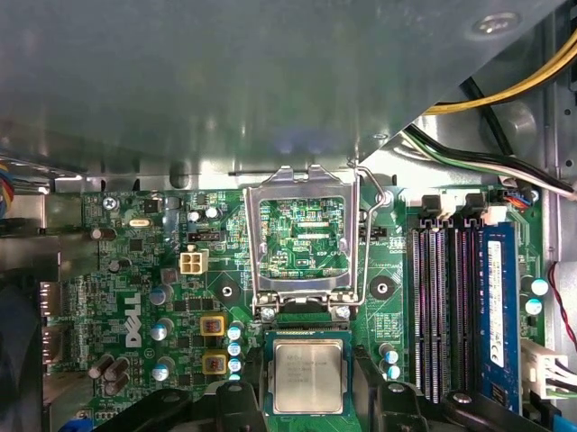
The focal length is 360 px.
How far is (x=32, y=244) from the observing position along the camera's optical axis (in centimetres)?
14.2

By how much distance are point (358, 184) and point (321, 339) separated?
0.068 meters

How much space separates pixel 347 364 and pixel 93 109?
0.131 meters

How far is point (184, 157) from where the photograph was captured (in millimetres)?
135

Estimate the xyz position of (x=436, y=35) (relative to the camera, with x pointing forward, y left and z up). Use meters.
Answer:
(0.048, -0.020, 0.025)

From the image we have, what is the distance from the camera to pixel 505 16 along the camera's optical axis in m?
0.044

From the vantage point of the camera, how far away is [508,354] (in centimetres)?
14.7

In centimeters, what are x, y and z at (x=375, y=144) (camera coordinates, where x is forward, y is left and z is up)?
(11.7, -2.8, 2.5)

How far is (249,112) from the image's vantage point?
8.2 centimetres

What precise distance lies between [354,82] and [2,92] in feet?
0.216

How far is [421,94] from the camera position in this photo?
0.235 ft

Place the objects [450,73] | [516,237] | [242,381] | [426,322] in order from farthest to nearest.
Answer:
[426,322], [516,237], [242,381], [450,73]

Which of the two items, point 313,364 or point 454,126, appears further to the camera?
point 454,126

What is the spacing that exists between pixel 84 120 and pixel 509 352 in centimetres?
17.2

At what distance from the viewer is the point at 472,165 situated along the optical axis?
0.563 feet

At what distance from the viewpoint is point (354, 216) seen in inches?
5.98

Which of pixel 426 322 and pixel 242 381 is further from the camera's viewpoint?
pixel 426 322
